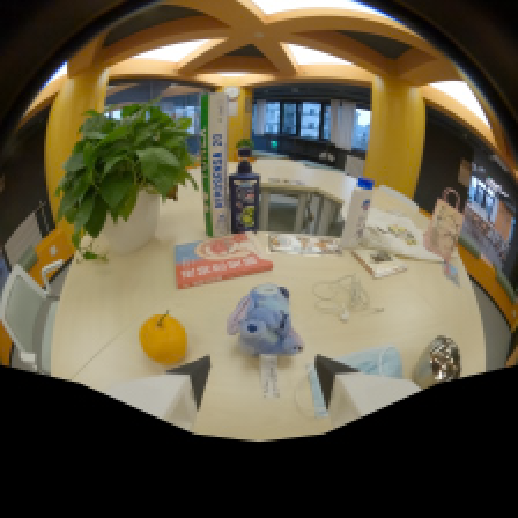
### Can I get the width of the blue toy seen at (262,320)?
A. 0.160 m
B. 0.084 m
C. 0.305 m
B.

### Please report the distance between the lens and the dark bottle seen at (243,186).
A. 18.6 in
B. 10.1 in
A.

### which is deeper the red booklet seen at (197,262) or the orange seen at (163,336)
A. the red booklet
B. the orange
A.

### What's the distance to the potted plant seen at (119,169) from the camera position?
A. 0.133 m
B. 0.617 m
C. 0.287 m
C.

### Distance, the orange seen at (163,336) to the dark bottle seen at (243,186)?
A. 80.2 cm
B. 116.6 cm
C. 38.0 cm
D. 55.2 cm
C.

